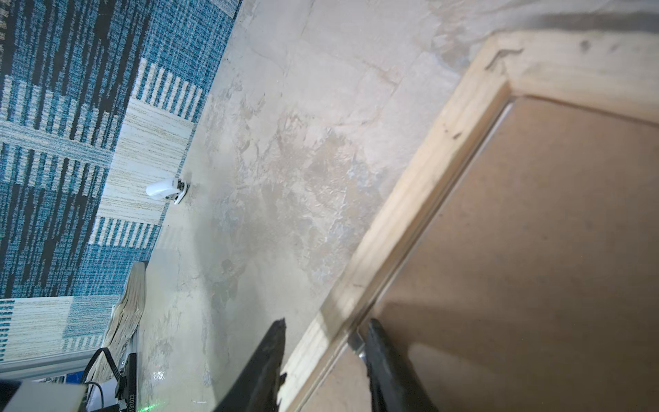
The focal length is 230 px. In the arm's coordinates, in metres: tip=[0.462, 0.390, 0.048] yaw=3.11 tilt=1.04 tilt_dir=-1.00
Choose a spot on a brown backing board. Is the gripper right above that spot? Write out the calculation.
Brown backing board: at (518, 306)
Spot straight below the gripper: (336, 332)
Offset right in the picture: about 0.064 m
Offset up in the picture: about 0.011 m
Picture right, in the arm's axes = (cos(yaw), sin(yaw)) = (cos(3.11), sin(3.11)) = (-1.000, 0.032)
Picture up, in the arm's axes = (-sin(yaw), cos(yaw)) = (-0.032, -1.000)
Move = offset right * picture right + offset up * picture up = 0.064 * (-1.000, 0.032) + 0.011 * (-0.032, -1.000) = (-0.064, -0.009) m
Goal = tip + move = (0.462, 0.390) + (-0.064, -0.009) = (0.398, 0.381) m
Length of the move = sqrt((-0.064)^2 + (-0.009)^2) = 0.065 m
Lined up (within 0.02 m)? 0.065 >= 0.02, so no
